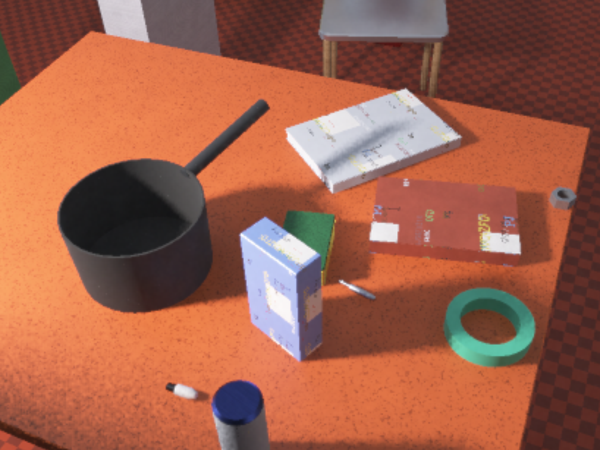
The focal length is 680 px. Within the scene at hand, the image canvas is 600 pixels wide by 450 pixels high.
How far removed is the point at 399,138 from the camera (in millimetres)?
1165

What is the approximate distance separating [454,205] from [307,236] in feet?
0.76

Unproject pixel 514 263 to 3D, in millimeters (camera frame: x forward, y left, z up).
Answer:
(970, -304, -54)

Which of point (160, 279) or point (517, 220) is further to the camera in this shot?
point (517, 220)

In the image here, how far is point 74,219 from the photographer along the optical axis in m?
0.96

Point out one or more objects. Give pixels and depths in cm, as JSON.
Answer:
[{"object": "box", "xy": [283, 288], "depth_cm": 78.8}, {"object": "book", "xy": [446, 222], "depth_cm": 100.7}, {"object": "pot", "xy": [141, 223], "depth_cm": 105.7}]

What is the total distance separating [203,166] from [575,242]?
1.65 metres

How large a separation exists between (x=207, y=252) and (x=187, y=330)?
117 millimetres

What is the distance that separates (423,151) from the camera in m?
1.14

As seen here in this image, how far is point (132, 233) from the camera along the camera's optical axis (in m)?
1.04

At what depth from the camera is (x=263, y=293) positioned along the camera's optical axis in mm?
838

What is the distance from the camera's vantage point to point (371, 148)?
3.765ft

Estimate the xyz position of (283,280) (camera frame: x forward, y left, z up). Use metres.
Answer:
(0.778, 0.018, -0.064)

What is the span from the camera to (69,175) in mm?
1154

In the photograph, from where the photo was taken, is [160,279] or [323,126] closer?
[160,279]

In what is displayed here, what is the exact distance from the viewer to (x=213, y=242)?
1.03 meters

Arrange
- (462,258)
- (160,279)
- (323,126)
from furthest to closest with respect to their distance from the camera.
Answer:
(323,126), (462,258), (160,279)

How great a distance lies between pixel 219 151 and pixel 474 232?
0.39 m
